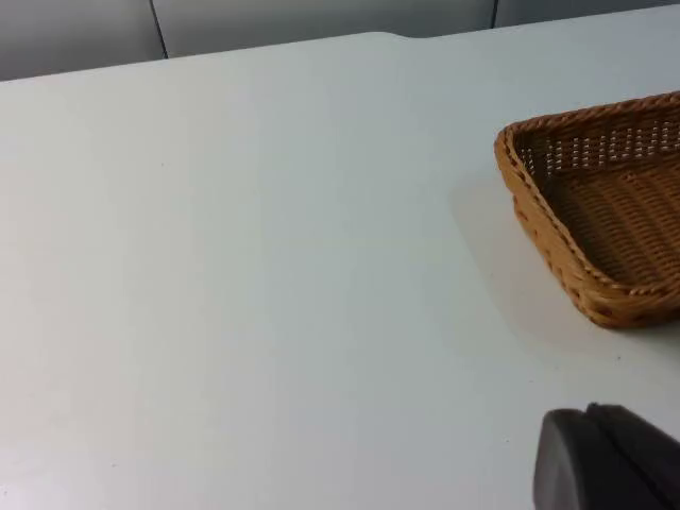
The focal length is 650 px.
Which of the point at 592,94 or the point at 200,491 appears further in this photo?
the point at 592,94

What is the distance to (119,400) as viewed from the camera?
1.399 feet

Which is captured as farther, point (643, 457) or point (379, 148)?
point (379, 148)

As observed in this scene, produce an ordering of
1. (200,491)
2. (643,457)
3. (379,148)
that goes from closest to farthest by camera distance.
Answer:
1. (643,457)
2. (200,491)
3. (379,148)

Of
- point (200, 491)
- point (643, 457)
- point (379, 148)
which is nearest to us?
point (643, 457)

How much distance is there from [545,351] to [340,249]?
16.9 centimetres

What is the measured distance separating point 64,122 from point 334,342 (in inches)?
14.77

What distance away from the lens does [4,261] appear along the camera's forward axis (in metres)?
0.513

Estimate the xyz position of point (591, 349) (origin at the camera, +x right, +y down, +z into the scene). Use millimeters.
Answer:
(163, 54, 434)

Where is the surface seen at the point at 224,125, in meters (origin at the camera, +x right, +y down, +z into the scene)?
(-0.113, -0.134, 0.619)

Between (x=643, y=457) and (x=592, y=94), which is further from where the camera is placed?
(x=592, y=94)

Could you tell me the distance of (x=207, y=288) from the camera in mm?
488

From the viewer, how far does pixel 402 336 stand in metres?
0.450

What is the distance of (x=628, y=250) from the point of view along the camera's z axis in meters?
0.493

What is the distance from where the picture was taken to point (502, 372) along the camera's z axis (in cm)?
42.8

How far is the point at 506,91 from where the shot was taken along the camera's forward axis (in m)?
0.633

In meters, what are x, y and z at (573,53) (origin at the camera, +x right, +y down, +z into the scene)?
(0.233, -0.216, 0.668)

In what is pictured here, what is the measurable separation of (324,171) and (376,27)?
0.954 feet

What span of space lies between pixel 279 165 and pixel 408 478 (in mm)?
305

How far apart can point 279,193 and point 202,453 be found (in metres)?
0.236

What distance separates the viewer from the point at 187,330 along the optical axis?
463mm

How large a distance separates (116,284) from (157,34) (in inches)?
14.86

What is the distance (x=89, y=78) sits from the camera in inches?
27.07
